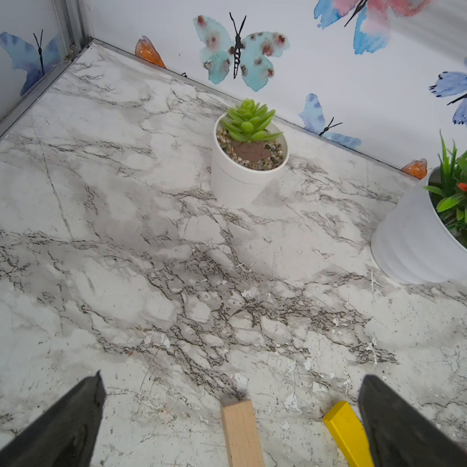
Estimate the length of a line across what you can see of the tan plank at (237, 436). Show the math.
Actual span: about 3.1 cm
Opposite edges: (225, 438), (258, 433)
Span in the image = sqrt((258 - 225)^2 + (438 - 433)^2) = 33 px
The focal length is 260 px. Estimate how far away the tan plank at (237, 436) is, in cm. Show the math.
Distance = focal length * actual span / span in the image = 260 * 3.1 / 33 = 24.4 cm
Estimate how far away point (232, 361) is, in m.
0.28
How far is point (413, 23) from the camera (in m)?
0.35
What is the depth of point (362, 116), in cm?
46.4
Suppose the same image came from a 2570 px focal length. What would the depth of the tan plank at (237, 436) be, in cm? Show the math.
Distance = focal length * actual span / span in the image = 2570 * 3.1 / 33 = 241.4 cm
